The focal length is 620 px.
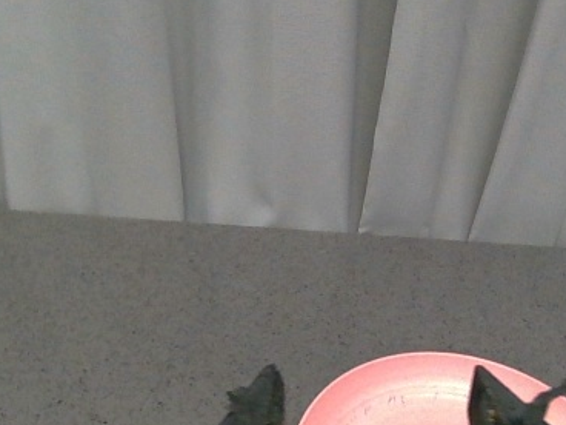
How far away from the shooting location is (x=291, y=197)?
692mm

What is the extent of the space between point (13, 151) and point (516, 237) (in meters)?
0.57

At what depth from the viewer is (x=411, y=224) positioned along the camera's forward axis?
0.70 m

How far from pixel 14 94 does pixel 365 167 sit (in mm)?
379

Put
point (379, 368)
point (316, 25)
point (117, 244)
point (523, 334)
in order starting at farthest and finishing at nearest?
1. point (117, 244)
2. point (316, 25)
3. point (523, 334)
4. point (379, 368)

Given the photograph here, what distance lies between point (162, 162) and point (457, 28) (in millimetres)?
334

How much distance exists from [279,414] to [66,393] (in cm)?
43.9

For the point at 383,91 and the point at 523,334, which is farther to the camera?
the point at 383,91

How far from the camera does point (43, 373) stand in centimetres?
49.5

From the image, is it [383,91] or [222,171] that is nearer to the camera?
[383,91]

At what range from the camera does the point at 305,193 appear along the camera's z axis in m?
0.69

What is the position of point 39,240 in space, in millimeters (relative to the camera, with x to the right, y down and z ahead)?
(-262, 31, 671)

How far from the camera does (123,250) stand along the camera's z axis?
2.164ft

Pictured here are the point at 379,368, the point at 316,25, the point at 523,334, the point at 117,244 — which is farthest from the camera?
the point at 117,244

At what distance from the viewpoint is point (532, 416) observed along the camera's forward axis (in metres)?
0.08

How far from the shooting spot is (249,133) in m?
0.67

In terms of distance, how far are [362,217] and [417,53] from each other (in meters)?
0.19

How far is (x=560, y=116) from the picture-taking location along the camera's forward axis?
2.018 feet

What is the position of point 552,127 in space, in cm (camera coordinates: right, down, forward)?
(27.5, -8.7, 62.1)

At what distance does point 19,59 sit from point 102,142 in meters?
0.11

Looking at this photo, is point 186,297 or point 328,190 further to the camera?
point 328,190

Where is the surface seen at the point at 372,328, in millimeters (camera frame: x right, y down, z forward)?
(83, 106, 553)

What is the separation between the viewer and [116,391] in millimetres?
477
